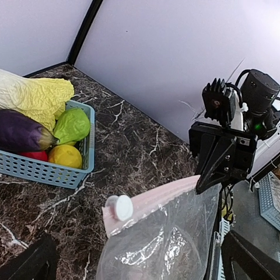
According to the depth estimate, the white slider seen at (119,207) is 10.5 centimetres from the camera.
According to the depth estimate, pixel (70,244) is 32.1 centimetres from the camera.
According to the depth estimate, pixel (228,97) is 20.4 centimetres from the camera.
